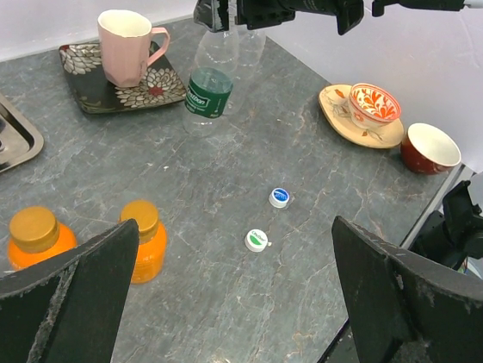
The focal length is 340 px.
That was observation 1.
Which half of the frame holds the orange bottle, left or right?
left
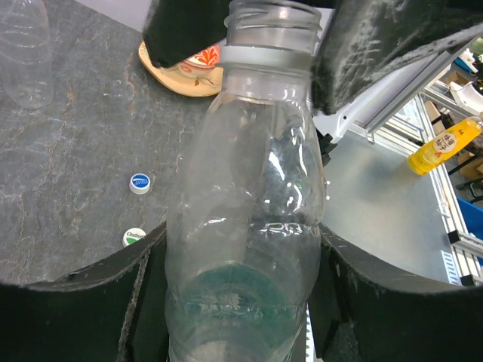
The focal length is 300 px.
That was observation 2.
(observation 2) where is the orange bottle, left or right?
right
